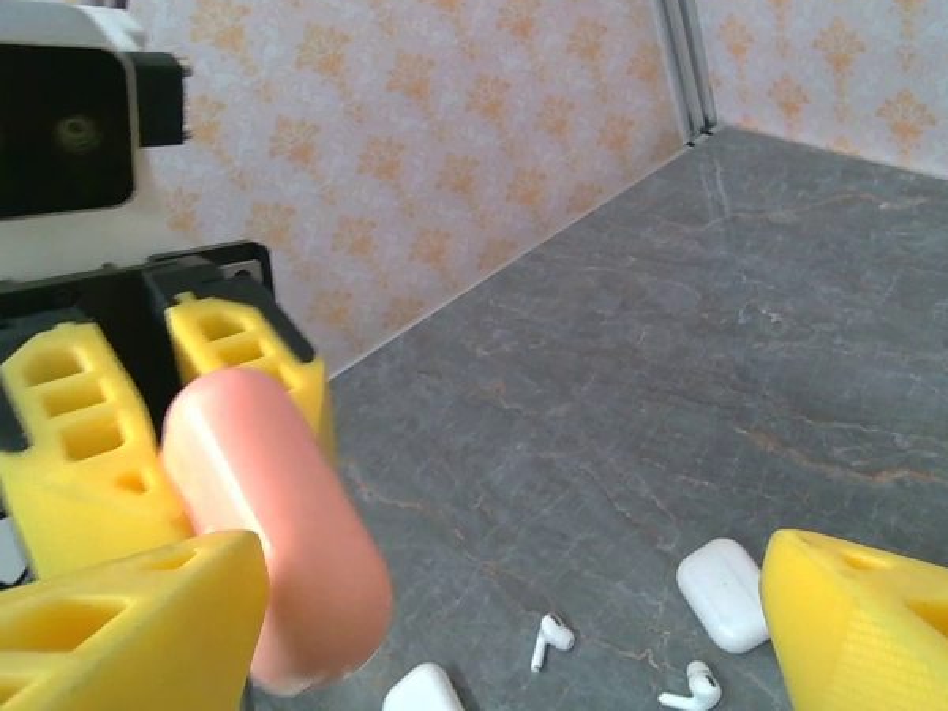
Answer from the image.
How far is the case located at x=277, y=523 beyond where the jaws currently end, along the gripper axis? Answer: About 7 millimeters.
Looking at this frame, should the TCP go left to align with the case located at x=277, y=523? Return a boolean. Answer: true
